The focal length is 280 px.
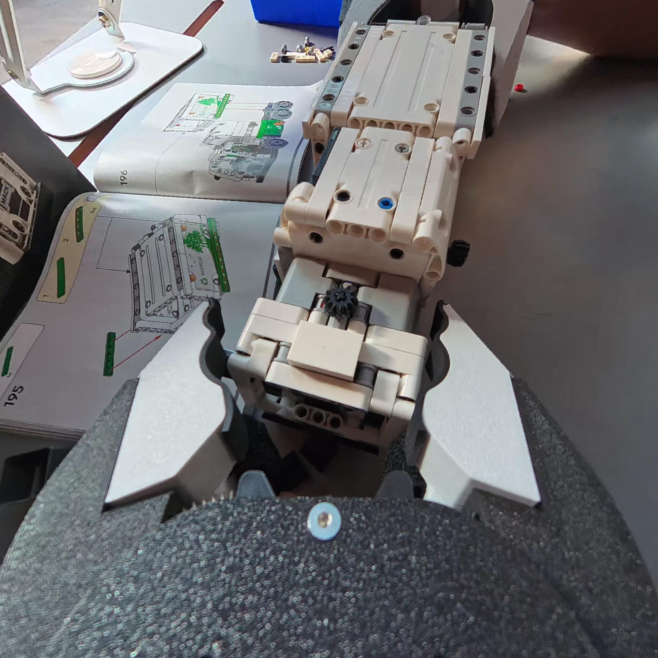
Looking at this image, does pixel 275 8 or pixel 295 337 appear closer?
pixel 295 337

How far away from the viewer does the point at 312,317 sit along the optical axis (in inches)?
4.38

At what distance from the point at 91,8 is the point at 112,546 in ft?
13.331

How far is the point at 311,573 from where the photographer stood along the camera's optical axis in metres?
0.043

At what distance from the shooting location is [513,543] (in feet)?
0.165

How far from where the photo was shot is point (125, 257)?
0.674ft

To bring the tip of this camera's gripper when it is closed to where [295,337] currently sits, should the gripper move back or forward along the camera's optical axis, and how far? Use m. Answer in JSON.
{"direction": "back", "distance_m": 0.052}

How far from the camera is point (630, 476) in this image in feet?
0.479

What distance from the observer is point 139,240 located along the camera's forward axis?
0.684 ft

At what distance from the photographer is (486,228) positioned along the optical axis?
0.220 metres

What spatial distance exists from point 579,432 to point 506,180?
20.7cm

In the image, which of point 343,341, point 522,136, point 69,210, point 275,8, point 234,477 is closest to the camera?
point 343,341

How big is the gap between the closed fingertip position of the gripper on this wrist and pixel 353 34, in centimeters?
15.0

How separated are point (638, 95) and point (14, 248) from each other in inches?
22.74

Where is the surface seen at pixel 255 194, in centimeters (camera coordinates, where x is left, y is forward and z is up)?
(6.1, 22.8, 11.1)

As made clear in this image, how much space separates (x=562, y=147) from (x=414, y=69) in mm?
214

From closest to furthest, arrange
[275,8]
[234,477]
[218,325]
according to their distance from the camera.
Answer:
1. [218,325]
2. [234,477]
3. [275,8]

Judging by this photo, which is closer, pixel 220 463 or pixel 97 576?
pixel 97 576

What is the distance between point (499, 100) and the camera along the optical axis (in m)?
0.161

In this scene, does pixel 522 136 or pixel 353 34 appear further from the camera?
pixel 522 136

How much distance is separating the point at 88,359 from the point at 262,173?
7.33 inches

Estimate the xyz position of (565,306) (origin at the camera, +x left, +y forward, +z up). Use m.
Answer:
(-0.162, 0.189, 0.015)

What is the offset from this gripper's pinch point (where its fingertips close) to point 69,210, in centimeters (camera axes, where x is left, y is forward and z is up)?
(20.5, 6.6, 7.9)

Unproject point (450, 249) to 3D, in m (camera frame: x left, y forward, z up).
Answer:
(-0.062, 0.141, 0.041)

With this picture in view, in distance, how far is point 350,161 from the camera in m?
0.112

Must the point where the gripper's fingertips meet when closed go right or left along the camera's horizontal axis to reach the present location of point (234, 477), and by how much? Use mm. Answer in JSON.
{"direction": "left", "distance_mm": 50}

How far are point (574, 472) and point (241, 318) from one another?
6.84 inches
